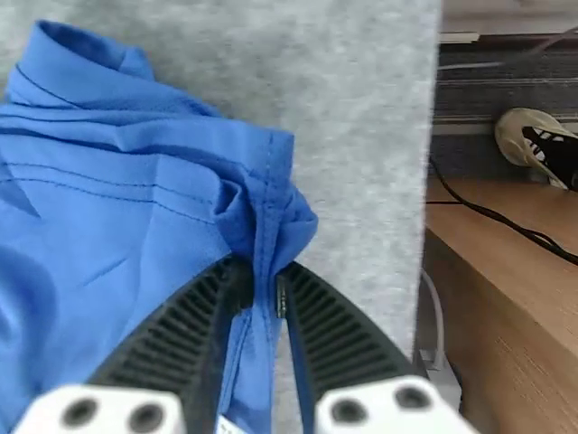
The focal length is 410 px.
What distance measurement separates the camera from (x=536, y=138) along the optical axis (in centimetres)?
76.3

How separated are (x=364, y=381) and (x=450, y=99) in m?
0.877

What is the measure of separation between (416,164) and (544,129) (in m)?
0.760

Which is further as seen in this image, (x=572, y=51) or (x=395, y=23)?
(x=572, y=51)

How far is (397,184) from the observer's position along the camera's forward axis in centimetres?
15.1

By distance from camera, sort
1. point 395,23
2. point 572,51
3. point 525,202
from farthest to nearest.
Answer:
point 572,51
point 525,202
point 395,23

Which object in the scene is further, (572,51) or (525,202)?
(572,51)

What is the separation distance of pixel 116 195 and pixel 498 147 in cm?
88.7

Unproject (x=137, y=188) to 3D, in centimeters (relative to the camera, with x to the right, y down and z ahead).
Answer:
(-5.6, -0.9, 15.6)

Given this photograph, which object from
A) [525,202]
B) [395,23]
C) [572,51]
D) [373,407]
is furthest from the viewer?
[572,51]

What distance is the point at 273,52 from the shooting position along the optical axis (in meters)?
0.144

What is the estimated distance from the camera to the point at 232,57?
145 millimetres

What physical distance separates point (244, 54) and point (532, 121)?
810mm

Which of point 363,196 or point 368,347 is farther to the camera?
point 363,196

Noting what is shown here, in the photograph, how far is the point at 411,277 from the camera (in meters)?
0.161

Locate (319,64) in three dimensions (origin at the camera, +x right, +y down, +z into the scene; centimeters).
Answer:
(1.2, -5.1, 14.4)

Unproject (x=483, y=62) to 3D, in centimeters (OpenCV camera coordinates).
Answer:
(40.2, -29.9, 82.8)

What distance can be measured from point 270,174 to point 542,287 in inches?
11.80

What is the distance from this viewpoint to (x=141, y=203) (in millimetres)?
158

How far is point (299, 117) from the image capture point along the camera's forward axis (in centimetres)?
14.8

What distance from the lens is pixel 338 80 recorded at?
0.144 m

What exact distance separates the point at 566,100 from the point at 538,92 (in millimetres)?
62

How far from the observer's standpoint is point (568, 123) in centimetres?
85.0
